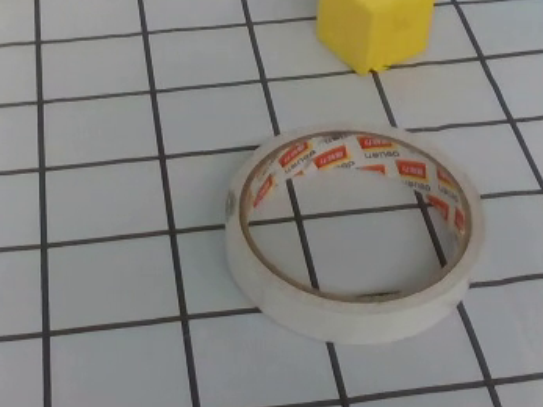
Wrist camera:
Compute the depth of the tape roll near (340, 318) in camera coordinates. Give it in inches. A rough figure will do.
13 in

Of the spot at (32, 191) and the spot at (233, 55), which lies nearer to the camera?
the spot at (32, 191)

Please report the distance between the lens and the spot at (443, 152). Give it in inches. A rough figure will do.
16 in

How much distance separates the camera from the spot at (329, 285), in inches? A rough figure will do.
14 in

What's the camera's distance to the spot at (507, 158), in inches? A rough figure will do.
16 in

